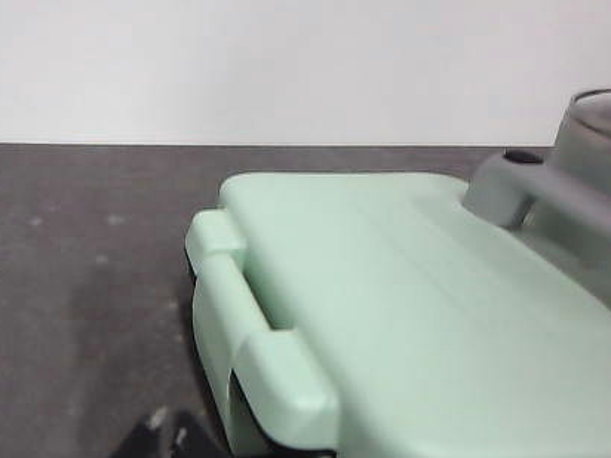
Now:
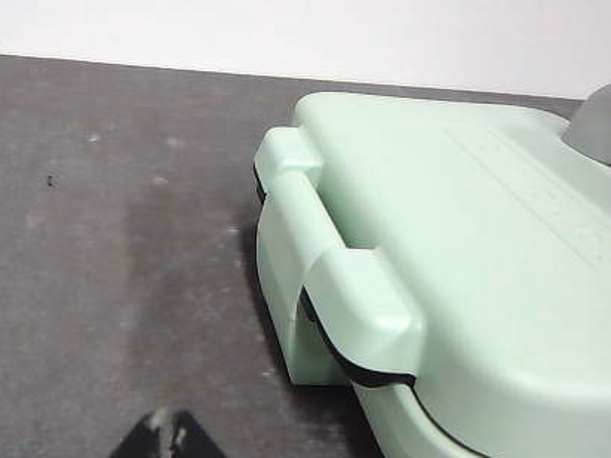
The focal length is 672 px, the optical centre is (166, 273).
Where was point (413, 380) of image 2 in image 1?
[333, 454]
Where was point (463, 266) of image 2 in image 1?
[370, 342]
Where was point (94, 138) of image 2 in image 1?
[36, 222]
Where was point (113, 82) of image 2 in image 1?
[53, 163]
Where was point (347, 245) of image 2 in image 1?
[271, 326]
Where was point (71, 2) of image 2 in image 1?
[8, 90]
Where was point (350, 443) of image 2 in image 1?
out of view
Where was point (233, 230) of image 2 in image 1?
[173, 305]
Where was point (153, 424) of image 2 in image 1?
on the gripper
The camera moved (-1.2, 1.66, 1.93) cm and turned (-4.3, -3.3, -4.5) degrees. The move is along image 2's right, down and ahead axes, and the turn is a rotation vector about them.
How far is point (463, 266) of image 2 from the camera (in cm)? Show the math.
Same point in image 1: (370, 342)
Lens distortion: small
Without the rotation = (370, 342) rotated by (4.3, 3.3, 4.5) degrees = (408, 310)
Disparity in x = 408 - 463 = -55 px
Pixels from centre = 408 - 166 = 242 px
Depth = (focal length × move right - pixels from centre × move ahead) / disparity = (672 × (-1.2) - 242 × 1.93) / (-55) = (-806.4 - 467.06) / (-55) = -1273.46 / (-55) = 23.2 cm
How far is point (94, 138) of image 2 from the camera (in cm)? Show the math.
Same point in image 1: (36, 222)
Lens distortion: small
Without the rotation = (36, 222) rotated by (4.3, 3.3, 4.5) degrees = (81, 163)
Disparity in y = 163 - 138 = 25 px
Pixels from centre = 163 - 273 = -110 px
Depth = (focal length × move down - pixels from centre × move ahead) / disparity = (672 × 1.66 - (-110) × 1.93) / 25 = (1115.52 - (-212.3)) / 25 = 1327.82 / 25 = 53.1 cm
